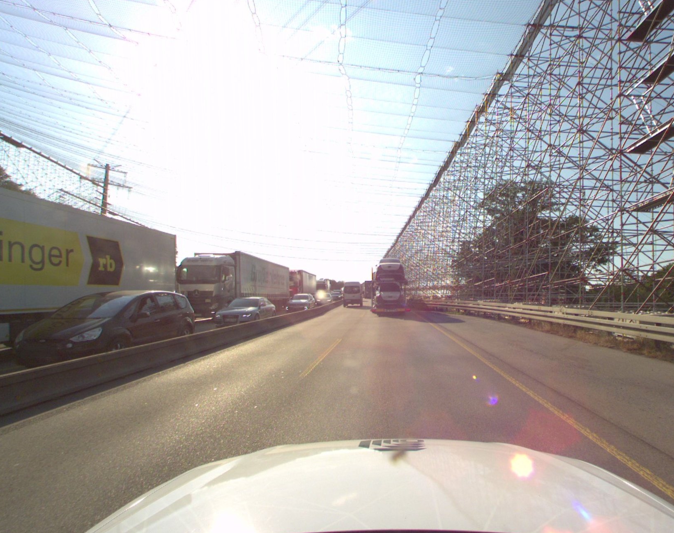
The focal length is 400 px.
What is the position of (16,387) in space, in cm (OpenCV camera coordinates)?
(-420, 161, 582)

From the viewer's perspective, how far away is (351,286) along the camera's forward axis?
40149 mm

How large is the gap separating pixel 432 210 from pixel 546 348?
43.8m

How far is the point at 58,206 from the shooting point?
11749 millimetres

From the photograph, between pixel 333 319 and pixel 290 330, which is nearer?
pixel 290 330

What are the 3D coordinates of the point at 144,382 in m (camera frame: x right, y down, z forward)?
(-3.29, 2.01, 7.33)

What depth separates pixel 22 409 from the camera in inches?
231

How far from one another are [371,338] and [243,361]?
16.6 feet

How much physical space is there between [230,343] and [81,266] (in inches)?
181

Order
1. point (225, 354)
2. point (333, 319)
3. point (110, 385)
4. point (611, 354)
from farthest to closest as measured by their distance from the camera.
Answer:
1. point (333, 319)
2. point (225, 354)
3. point (611, 354)
4. point (110, 385)

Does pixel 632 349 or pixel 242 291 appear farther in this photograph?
pixel 242 291

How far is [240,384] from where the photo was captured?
6813 millimetres

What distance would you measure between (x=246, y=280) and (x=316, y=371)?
63.2 feet

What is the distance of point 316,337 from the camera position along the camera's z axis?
13.8 m

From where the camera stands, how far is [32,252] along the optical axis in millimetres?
10838

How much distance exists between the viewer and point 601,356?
824 cm

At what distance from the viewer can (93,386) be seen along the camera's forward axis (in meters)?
7.18

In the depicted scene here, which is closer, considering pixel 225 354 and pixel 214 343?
pixel 225 354

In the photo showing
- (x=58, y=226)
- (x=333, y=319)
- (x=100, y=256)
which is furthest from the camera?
(x=333, y=319)

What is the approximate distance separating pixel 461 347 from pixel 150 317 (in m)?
7.78

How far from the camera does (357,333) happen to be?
14.9 meters

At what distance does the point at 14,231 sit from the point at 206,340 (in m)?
4.94

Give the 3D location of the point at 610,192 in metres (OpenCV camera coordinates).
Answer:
(13.09, -3.49, 17.70)
